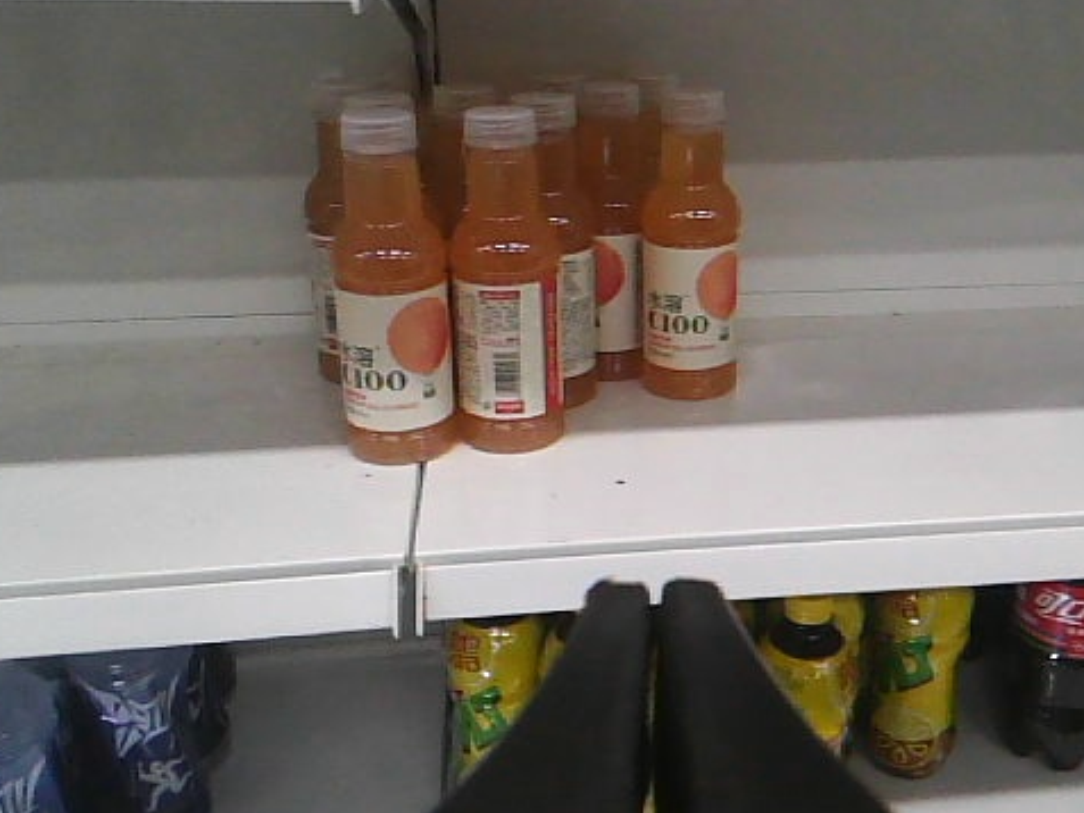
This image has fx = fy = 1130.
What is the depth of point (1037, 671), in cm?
82.4
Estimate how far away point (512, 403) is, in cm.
65.8
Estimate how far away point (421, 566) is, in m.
0.561
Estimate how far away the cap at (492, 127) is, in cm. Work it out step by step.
True size ≈ 3.8 cm
Edge pixels: (464, 127), (535, 127)
Size in the image = 535 - 464 = 71 px
Distance from the camera = focal length × true size / size in the image = 1130 × 3.8 / 71 = 60.5 cm
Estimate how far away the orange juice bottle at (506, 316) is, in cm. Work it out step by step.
True size ≈ 19.7 cm
Edge pixels: (503, 107), (508, 450)
Size in the image = √((508 - 503)² + (450 - 107)²) = 343 px
Distance from the camera = focal length × true size / size in the image = 1130 × 19.7 / 343 = 64.9 cm
